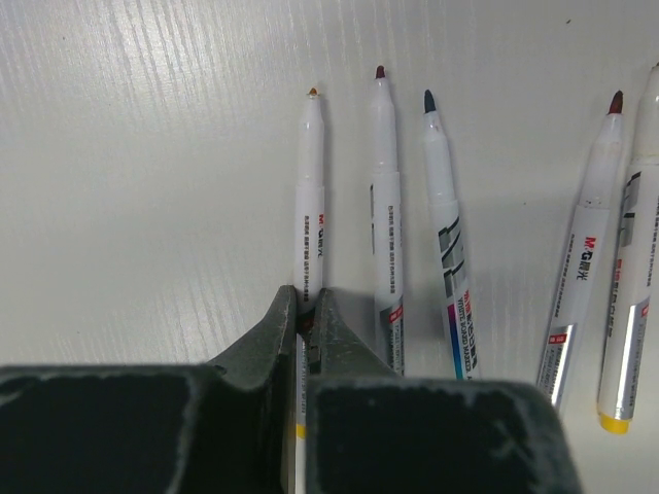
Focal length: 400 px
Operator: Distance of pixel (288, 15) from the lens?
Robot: It's 0.126 metres away.
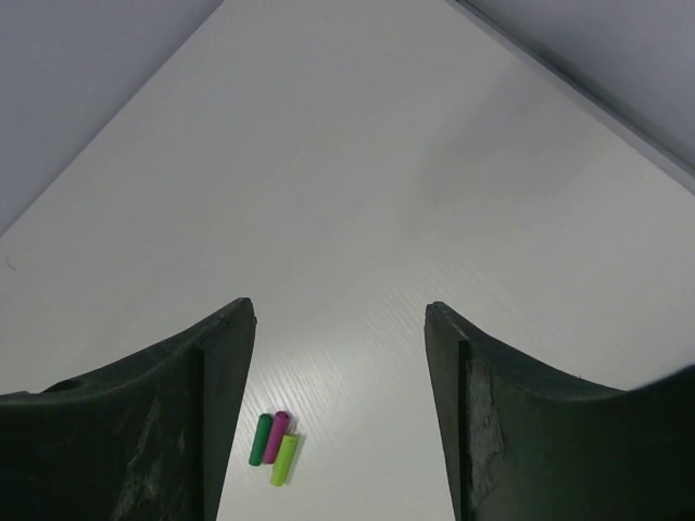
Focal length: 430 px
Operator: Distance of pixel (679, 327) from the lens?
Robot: It's 0.274 metres away.
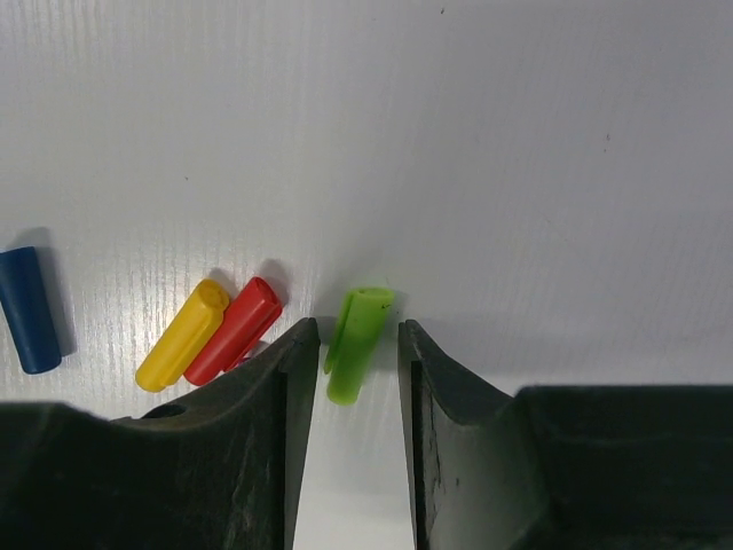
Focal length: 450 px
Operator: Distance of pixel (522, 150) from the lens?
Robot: It's 0.135 metres away.
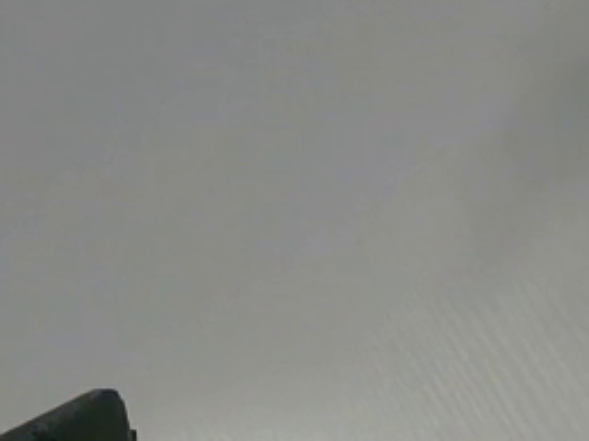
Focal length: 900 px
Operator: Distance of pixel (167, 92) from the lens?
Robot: It's 0.426 metres away.
